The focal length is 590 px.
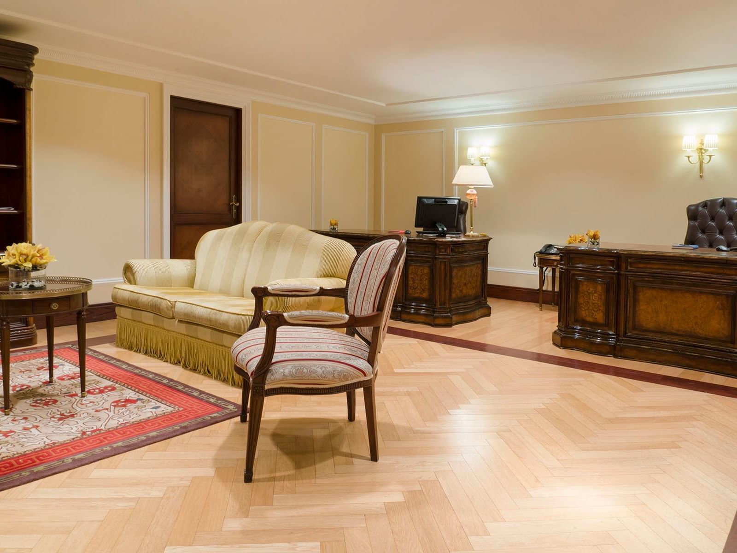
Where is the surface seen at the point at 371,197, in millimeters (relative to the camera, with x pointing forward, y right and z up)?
(9312, 40, 1238)

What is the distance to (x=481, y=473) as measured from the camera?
2.60 m

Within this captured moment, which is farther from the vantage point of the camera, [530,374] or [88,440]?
[530,374]

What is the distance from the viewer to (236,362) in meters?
2.73

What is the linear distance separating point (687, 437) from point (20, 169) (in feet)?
17.2

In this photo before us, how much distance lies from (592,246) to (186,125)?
455 centimetres

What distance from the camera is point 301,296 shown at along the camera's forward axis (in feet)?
9.84

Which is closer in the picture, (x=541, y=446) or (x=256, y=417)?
(x=256, y=417)

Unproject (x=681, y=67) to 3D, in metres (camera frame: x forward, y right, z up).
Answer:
(5.86, 3.08, 2.06)

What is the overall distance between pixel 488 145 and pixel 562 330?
12.3 feet

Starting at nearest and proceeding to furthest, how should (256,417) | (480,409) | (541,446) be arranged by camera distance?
(256,417) < (541,446) < (480,409)

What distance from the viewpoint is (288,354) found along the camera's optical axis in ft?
8.32

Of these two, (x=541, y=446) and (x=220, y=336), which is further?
(x=220, y=336)

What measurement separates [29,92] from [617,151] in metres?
6.18

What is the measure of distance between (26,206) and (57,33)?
1.49 meters

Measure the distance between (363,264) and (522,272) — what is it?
5368 mm

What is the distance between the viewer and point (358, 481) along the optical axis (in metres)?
2.49

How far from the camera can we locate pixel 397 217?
9133 mm

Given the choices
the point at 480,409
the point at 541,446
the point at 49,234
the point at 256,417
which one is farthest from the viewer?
the point at 49,234

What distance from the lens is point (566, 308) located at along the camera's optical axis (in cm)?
510

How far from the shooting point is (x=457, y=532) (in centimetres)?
210

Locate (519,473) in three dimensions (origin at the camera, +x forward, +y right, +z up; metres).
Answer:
(2.59, 0.66, -0.86)

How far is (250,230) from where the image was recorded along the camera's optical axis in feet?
15.4
